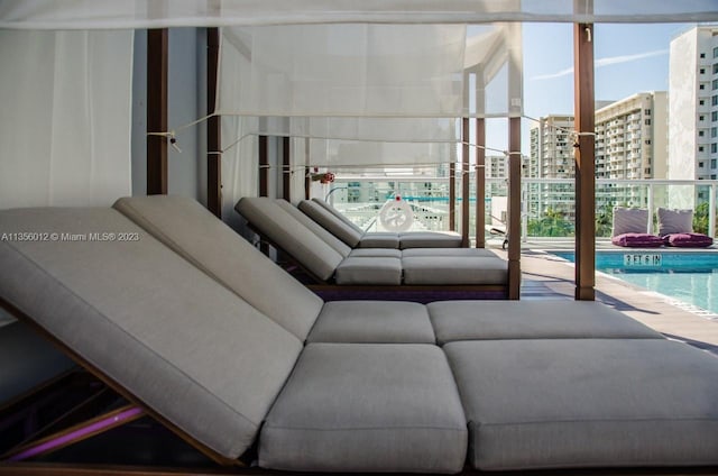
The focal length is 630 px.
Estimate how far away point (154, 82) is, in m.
2.982
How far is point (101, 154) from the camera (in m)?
2.536
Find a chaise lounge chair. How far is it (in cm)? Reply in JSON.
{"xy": [375, 262], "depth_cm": 387.6}
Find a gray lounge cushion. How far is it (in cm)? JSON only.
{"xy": [532, 321], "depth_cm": 245.2}
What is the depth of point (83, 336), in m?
1.710
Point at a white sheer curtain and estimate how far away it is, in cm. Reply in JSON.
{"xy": [342, 71], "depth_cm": 381.5}
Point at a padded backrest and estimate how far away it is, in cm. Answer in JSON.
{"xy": [226, 258], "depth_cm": 252.7}
